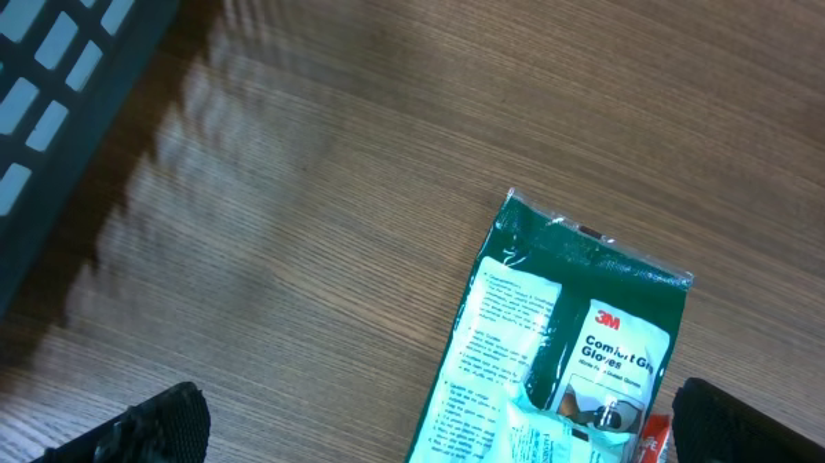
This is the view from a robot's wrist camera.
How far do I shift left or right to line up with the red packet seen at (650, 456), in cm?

11.9 centimeters to the right.

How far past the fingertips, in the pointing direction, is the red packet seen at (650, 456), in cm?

Roughly 10.3 centimeters.

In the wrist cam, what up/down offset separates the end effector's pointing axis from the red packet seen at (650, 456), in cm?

14.3 centimeters down.

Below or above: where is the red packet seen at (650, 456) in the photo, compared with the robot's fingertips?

Below.

